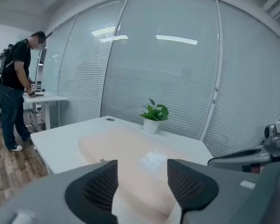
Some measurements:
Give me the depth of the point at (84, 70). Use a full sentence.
The distance between the lens and the point at (84, 70) is 101.5 centimeters.
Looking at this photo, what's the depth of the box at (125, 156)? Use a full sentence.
The distance from the camera to the box at (125, 156) is 22.1 centimeters.
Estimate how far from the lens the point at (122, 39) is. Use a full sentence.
The estimated depth of the point at (122, 39) from the camera is 82.0 centimeters.
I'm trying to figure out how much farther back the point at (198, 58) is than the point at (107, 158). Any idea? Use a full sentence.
From the camera, the point at (198, 58) is more distant than the point at (107, 158) by 43.8 centimeters.
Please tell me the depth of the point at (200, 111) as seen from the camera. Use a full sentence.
From the viewpoint of this photo, the point at (200, 111) is 68.5 centimeters away.
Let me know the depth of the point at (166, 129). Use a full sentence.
From where the picture was taken, the point at (166, 129) is about 79.3 centimeters away.
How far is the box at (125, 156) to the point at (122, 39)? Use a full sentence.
A straight line from the box at (125, 156) to the point at (122, 39) would be 109.4 centimeters long.
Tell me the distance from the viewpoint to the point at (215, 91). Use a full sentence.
The point at (215, 91) sits 61.5 centimeters from the camera.
